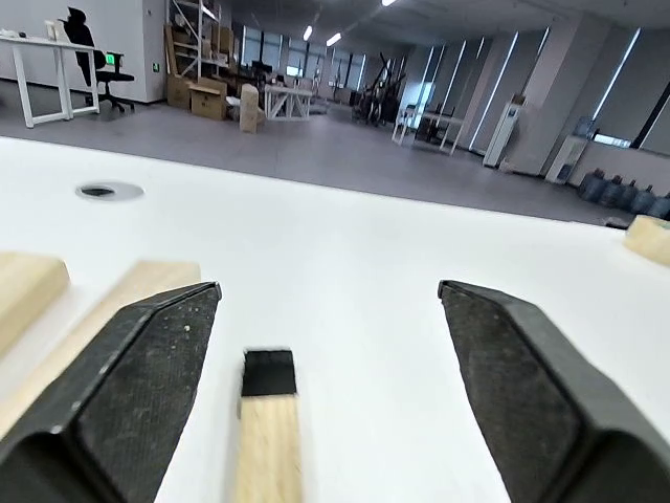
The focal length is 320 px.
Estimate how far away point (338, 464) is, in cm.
13.6
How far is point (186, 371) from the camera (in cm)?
7.9
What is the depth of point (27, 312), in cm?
15.8
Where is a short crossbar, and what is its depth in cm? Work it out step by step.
Pixel: (266, 441)
Edges: (239, 425), (298, 425)
Size in pixels = 298 - 239 = 59 px
Real size ≈ 2.5 cm
Depth = focal length × real size / size in pixels = 320 × 2.5 / 59 = 13.6 cm
